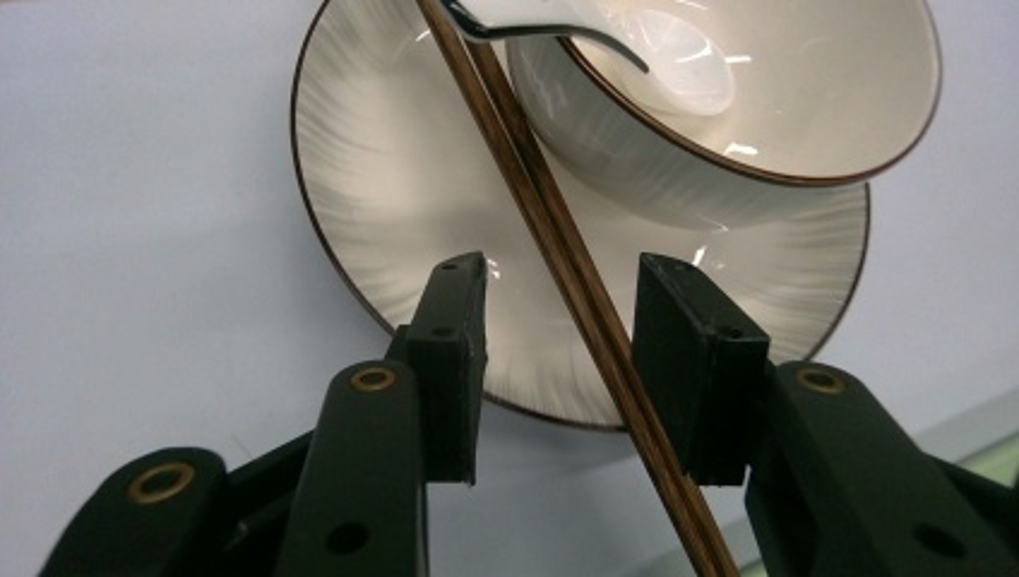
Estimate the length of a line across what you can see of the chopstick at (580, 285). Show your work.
True size ≈ 1.1 cm
Edges: (563, 294), (600, 276)
Size in pixels = √((600 − 563)² + (294 − 276)²) = 41 px
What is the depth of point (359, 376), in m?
0.074
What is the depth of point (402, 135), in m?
0.173
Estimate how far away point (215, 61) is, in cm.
17.8
